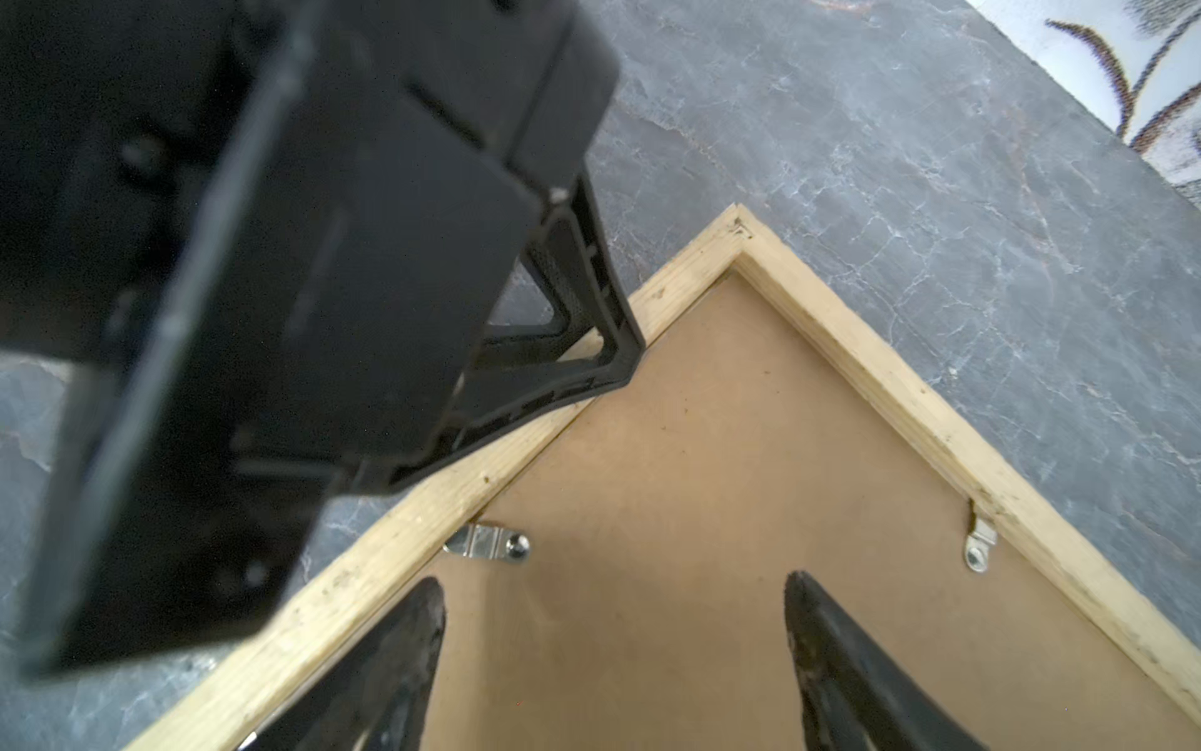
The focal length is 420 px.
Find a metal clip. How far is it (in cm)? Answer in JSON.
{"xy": [481, 541], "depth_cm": 12.3}
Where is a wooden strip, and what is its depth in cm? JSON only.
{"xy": [869, 363], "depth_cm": 14.3}
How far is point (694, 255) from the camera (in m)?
0.147
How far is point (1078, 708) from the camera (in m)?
0.135
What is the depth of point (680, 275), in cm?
14.5
